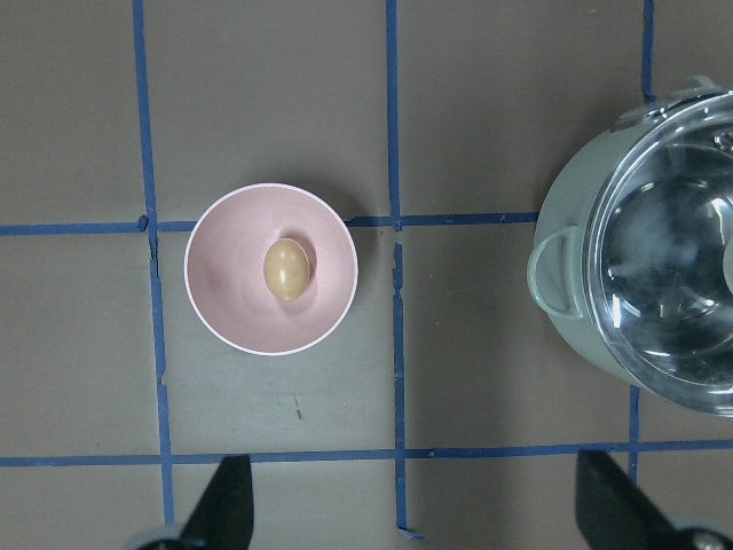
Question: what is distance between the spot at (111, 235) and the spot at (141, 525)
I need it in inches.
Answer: roughly 11.9 inches

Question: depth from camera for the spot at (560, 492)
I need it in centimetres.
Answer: roughly 54.9 centimetres

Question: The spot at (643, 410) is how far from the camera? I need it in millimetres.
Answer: roughly 541 millimetres

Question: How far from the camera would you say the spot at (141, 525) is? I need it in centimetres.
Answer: roughly 55.2 centimetres

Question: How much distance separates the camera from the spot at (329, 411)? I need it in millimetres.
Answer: roughly 540 millimetres

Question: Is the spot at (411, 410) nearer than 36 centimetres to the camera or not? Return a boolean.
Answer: false

